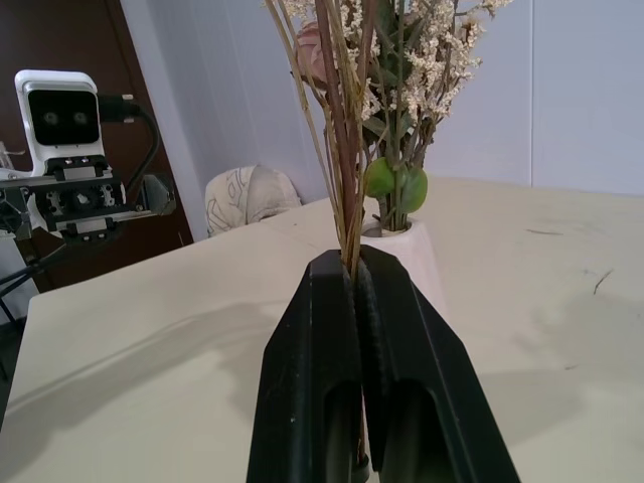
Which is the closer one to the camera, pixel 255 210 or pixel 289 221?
pixel 289 221

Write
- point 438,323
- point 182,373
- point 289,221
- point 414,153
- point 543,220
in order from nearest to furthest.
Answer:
point 438,323 → point 414,153 → point 182,373 → point 543,220 → point 289,221

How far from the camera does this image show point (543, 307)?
0.38 meters

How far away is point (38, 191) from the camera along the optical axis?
0.26 m

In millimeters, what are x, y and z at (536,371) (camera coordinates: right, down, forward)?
(168, 100, 301)

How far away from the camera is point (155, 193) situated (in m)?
0.27

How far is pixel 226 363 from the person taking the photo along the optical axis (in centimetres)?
38.0

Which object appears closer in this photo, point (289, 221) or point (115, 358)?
point (115, 358)

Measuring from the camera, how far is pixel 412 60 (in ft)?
0.62

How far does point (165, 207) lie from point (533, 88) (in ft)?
2.05

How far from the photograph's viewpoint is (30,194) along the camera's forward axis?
0.838 feet

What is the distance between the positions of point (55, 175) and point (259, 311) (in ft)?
0.85

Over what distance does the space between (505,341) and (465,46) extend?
25.0cm

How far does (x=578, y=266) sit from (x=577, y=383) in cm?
20.0

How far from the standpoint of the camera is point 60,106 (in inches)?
10.20

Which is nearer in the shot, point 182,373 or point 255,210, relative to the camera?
point 182,373

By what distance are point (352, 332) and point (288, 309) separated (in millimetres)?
15

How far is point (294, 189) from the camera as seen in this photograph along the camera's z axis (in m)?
1.27

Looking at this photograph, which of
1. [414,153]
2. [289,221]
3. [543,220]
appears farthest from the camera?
[289,221]

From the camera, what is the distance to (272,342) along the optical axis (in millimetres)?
70

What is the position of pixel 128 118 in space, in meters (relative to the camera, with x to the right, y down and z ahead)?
(-0.143, -0.093, 0.301)

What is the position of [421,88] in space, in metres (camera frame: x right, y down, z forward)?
(0.051, -0.074, 0.193)

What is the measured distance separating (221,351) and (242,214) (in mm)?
896
